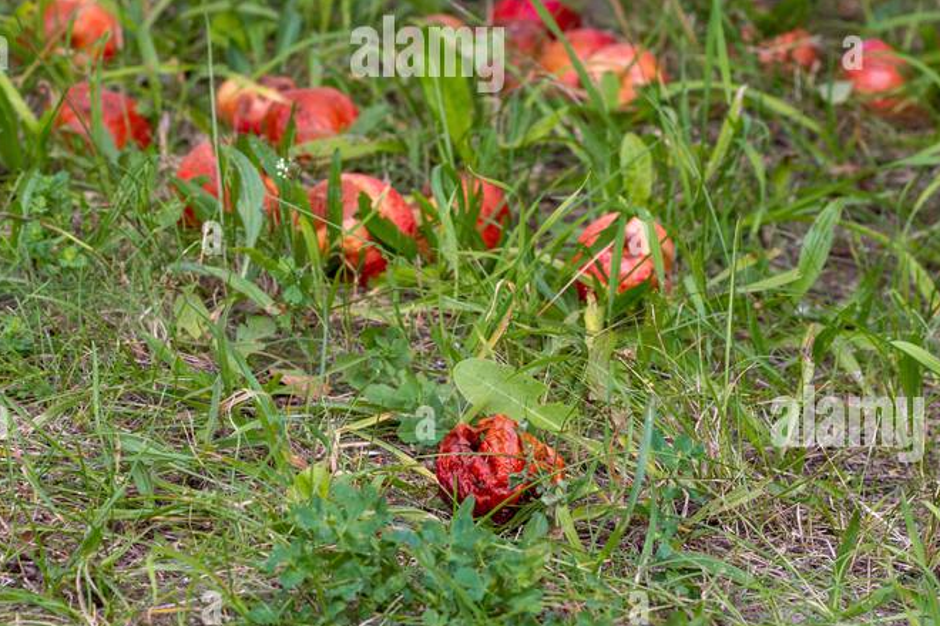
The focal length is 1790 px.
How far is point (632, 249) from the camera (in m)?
2.553
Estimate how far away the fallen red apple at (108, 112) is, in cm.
293.6
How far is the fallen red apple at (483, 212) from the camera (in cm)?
270.9
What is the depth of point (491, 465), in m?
2.189
